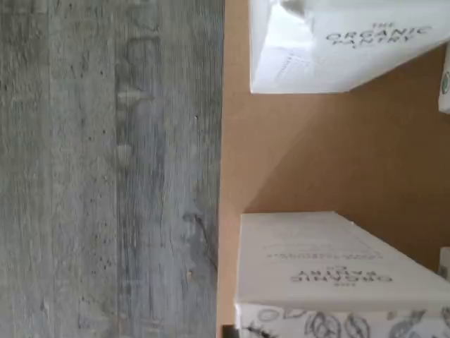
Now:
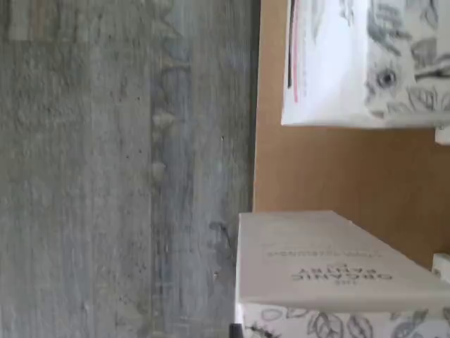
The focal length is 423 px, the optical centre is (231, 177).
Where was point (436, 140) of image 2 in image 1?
[440, 109]
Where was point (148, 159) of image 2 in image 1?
[113, 141]
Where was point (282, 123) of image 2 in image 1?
[252, 89]
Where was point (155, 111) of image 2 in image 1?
[121, 87]
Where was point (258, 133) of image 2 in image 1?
[224, 103]
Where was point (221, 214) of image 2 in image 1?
[196, 203]
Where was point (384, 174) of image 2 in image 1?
[376, 150]
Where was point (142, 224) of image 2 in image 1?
[107, 214]
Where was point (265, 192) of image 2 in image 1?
[233, 172]
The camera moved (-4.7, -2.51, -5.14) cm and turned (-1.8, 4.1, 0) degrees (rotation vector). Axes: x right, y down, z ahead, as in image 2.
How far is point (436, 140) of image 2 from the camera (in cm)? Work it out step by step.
Same point in image 1: (440, 109)
Lens distortion: small
Without the rotation = (440, 109) rotated by (1.8, -4.1, 0) degrees = (405, 98)
Shift in y = 98 - 140 = -42 px
Pixels from centre = 98 - 177 = -79 px
Depth = (focal length * move down - pixels from centre * move ahead) / shift = (423 * (-2.51) - (-79) * (-5.14)) / (-42) = (-1061.73 - 406.06) / (-42) = -1467.79 / (-42) = 34.9 cm
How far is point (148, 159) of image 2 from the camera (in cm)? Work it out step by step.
Same point in image 1: (113, 141)
Lens distortion: small
Without the rotation = (113, 141) rotated by (1.8, -4.1, 0) degrees = (79, 127)
Shift in x = 79 - 148 = -69 px
Pixels from centre = 79 - 231 = -152 px
Depth = (focal length * move right - pixels from centre * move ahead) / shift = (423 * (-4.7) - (-152) * (-5.14)) / (-69) = (-1988.1 - 781.28) / (-69) = -2769.38 / (-69) = 40.1 cm
